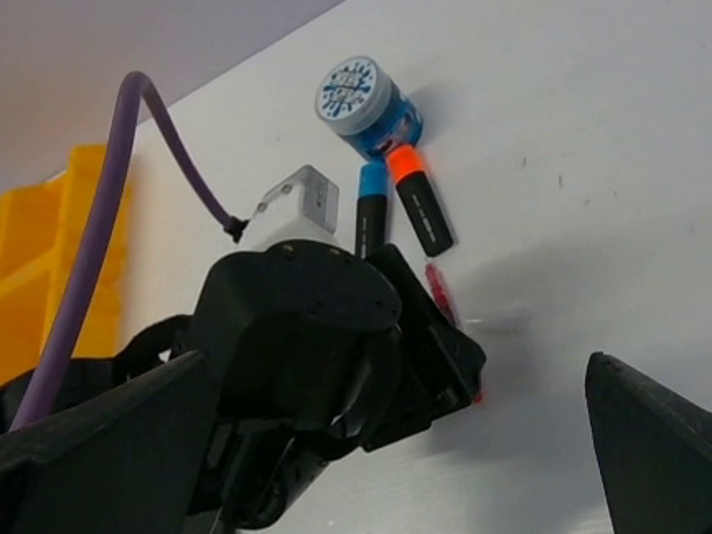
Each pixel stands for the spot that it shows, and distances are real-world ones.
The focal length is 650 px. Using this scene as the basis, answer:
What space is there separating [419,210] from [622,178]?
153mm

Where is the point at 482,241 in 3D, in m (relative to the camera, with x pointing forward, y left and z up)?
(0.478, -0.095, 0.019)

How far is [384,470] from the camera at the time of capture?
44.9cm

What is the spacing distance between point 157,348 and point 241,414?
65 millimetres

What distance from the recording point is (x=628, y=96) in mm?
453

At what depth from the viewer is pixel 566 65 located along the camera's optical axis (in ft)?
1.630

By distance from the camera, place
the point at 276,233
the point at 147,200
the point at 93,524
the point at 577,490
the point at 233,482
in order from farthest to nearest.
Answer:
the point at 147,200, the point at 577,490, the point at 276,233, the point at 233,482, the point at 93,524

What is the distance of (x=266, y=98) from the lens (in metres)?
0.707

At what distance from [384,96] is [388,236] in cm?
11.1

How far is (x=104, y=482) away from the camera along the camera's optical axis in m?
0.102

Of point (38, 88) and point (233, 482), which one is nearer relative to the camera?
point (233, 482)

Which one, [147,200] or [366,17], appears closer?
[366,17]

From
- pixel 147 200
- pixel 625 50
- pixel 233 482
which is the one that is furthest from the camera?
pixel 147 200

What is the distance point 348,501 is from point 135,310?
0.340 meters

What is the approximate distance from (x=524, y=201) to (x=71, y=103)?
1.919 ft

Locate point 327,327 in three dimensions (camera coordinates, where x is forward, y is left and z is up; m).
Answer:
(0.225, 0.009, -0.021)

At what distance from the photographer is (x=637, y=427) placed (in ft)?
0.357

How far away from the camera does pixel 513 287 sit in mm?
447

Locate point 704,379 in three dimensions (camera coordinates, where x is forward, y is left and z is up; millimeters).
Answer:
(351, -201, -65)

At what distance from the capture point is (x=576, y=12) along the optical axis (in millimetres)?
513

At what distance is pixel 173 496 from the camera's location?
12.8 cm

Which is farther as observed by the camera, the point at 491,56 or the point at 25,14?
the point at 25,14

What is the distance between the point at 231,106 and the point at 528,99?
1.186ft
